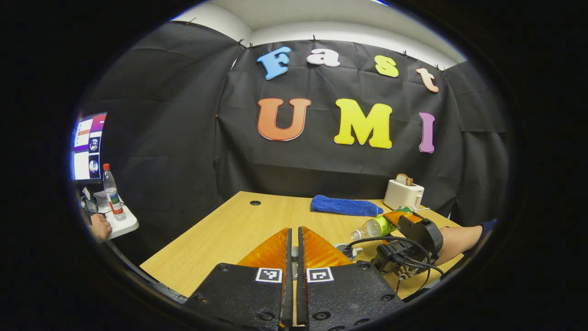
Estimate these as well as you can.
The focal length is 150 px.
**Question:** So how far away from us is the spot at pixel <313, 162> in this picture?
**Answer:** 0.754 m

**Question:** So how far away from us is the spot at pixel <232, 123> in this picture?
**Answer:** 0.791 m

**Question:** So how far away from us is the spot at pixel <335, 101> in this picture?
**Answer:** 0.723 m

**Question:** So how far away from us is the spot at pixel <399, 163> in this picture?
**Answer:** 0.681 m

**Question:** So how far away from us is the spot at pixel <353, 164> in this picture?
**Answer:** 0.723 m

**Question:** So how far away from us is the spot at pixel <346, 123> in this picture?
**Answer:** 0.722 m

